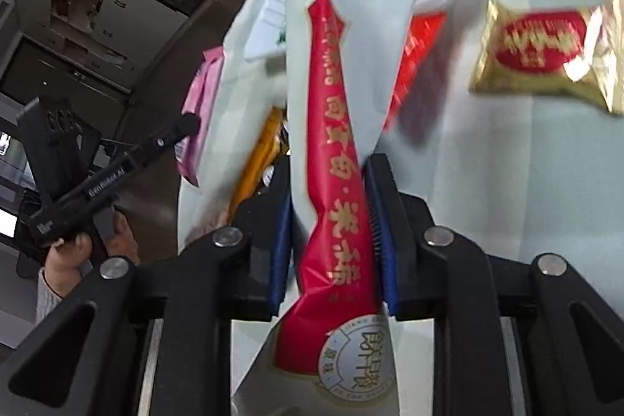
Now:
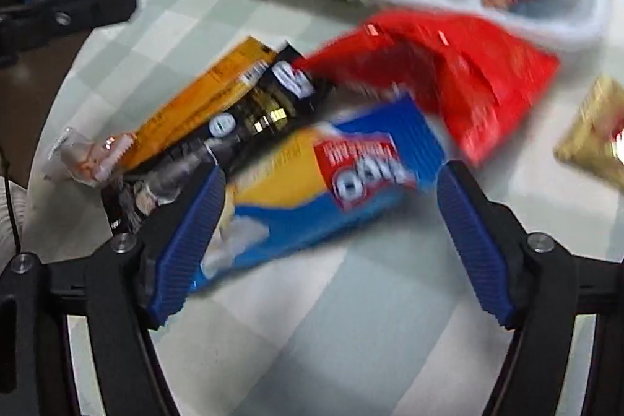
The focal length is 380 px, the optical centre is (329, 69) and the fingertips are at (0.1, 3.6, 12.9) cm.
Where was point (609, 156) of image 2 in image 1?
[504, 73]
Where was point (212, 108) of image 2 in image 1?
[263, 167]
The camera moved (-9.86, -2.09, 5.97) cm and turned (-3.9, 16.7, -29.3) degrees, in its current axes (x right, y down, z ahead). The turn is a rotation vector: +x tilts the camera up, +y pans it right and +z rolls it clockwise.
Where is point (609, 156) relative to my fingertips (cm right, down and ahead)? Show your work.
In image 1: (504, 73)
Lens distortion: too large to triangulate
Depth by eye ≈ 13.1 cm
Right of the camera ≈ 12.3 cm
Down from the camera ≈ 3.8 cm
From the fingertips = (right, down, depth) - fingertips = (12.3, 3.8, 13.1) - (0.1, 3.6, 12.9) = (12.2, 0.2, 0.2) cm
If I closed now, would that point be between the fingertips? no
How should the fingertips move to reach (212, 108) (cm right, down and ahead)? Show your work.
In image 1: (263, 167)
Lens distortion: small
With the camera's turn undone = (263, 167) rotated by (3.9, -16.7, 29.3) degrees = (107, 72)
Disparity in x = 107 - 212 = -105 px
Pixels from centre = 107 - 329 = -222 px
Depth = (focal length × move right - pixels from centre × move ahead) / disparity = (380 × (-9.86) - (-222) × 5.97) / (-105) = (-3746.8 - (-1325.34)) / (-105) = -2421.46 / (-105) = 23.1 cm
Right of the camera ≈ -7.4 cm
Down from the camera ≈ 2.5 cm
From the fingertips = (right, down, depth) - fingertips = (-7.4, 2.5, 23.1) - (0.1, 3.6, 12.9) = (-7.5, -1.1, 10.2) cm
If I closed now, would that point be between the fingertips? no
